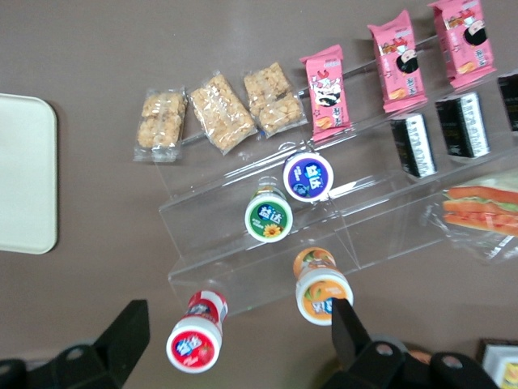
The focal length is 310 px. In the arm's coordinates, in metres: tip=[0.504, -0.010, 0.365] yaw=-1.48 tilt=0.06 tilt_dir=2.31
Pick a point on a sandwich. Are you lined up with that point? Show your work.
Sandwich: pixel (482, 204)
Going straight down, the gripper lands at: (263, 212)
Offset right in the picture ≈ 0.229 m
Offset up in the picture ≈ 0.010 m
Picture right, in the arm's axes = (cos(yaw), sin(yaw)) = (cos(-1.48), sin(-1.48)) = (0.091, -0.996)
Picture up, in the arm's axes = (-sin(yaw), cos(yaw)) = (0.996, 0.091)
Move = offset right × picture right + offset up × picture up = 0.229 × (0.091, -0.996) + 0.010 × (0.996, 0.091) = (0.031, -0.227) m
New position = tip + move = (0.504, -0.010) + (0.031, -0.227) = (0.535, -0.237) m
Length of the move = √(0.031² + (-0.227)²) = 0.229 m
Lined up (within 0.02 m)? 0.229 ≥ 0.02, so no
